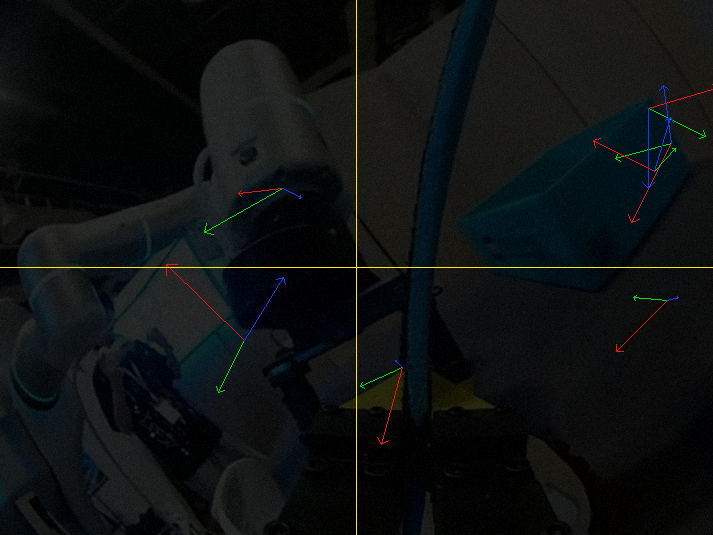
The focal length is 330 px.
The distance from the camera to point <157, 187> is 4.67 m.
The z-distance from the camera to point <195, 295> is 1.94 m.
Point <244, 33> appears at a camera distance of 3.34 m.
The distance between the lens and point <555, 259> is 0.37 m.
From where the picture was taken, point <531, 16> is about 1.34 m away.
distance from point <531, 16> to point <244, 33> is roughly 3.58 m
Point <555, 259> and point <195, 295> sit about 2.04 m from each other.
